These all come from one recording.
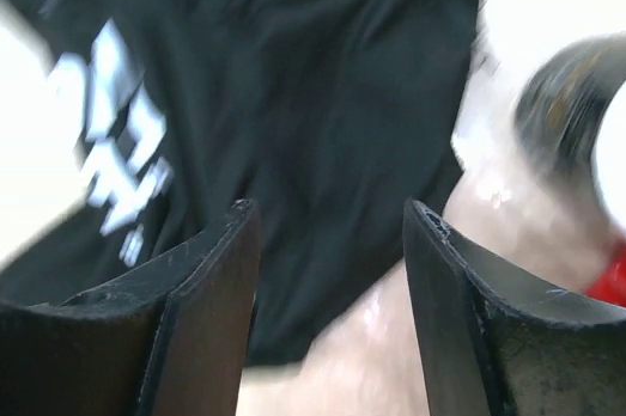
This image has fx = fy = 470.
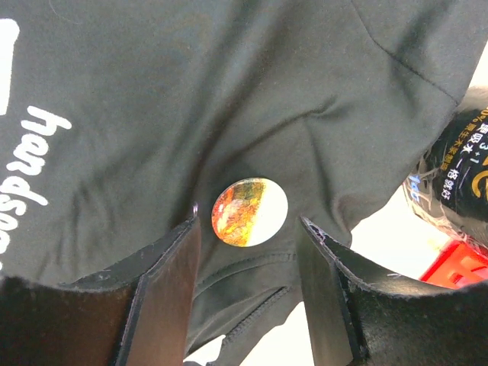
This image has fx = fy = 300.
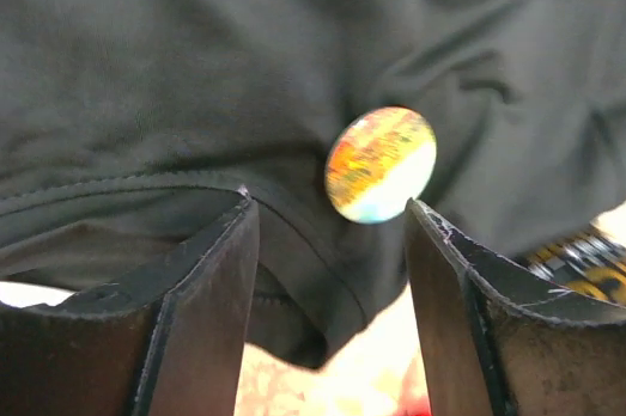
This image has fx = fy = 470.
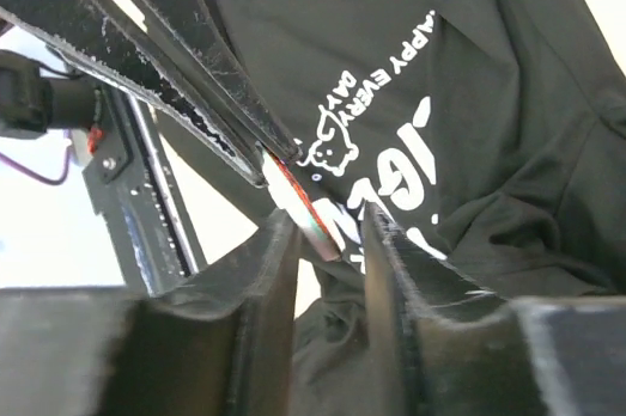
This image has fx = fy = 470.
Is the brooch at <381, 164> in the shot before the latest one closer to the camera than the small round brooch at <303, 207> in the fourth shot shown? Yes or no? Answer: no
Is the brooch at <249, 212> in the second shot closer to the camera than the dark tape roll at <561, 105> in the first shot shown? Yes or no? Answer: yes
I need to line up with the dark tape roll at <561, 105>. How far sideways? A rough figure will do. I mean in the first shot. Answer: right by 0.12 m
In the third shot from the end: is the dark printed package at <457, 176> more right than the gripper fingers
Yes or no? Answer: yes
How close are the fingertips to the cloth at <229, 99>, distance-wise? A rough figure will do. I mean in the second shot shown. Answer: 0.06 m
